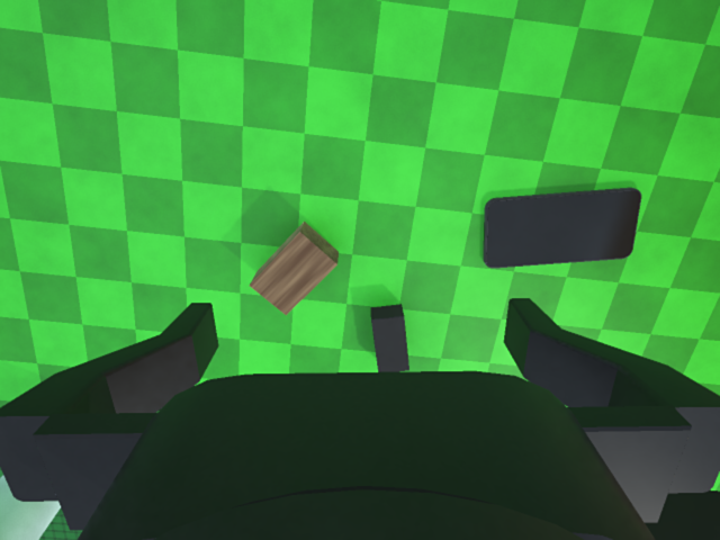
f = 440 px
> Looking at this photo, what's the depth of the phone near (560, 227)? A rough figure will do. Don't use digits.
Forty-four centimetres.
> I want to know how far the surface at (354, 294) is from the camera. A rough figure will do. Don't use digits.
Forty-seven centimetres.
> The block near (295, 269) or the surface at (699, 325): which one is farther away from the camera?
The surface at (699, 325).
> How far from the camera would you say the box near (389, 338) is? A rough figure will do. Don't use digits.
Forty-six centimetres.
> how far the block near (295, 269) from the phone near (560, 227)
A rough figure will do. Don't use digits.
Twenty-seven centimetres.
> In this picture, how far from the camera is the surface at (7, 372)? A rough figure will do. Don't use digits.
Fifty-one centimetres.
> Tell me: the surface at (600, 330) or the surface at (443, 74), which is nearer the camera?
The surface at (443, 74).
